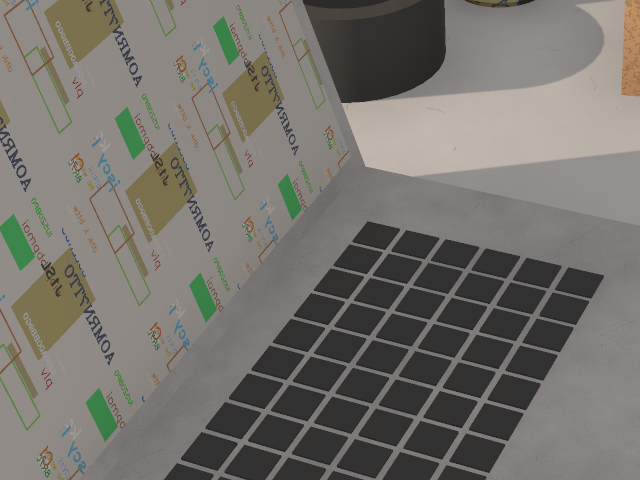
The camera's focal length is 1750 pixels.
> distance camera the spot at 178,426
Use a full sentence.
Relative to the camera, the spot at 178,426 sits at a depth of 26.9 inches.
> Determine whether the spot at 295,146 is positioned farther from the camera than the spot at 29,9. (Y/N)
Y.
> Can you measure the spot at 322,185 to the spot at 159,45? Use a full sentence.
The direct distance between the spot at 322,185 and the spot at 159,45 works out to 5.0 inches.
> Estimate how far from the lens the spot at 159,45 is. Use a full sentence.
Seen from the camera, the spot at 159,45 lies at a depth of 27.6 inches.
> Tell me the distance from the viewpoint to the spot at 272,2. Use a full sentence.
Judging by eye, the spot at 272,2 is 30.3 inches from the camera.
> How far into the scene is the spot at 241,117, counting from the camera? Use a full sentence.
The distance from the camera to the spot at 241,117 is 29.4 inches.
